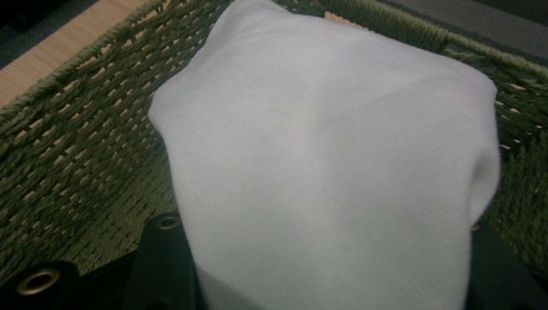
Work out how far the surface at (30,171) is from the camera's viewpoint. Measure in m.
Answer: 0.169 m
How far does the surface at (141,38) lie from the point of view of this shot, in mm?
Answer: 190 mm
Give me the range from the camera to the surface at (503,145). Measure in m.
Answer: 0.196 m
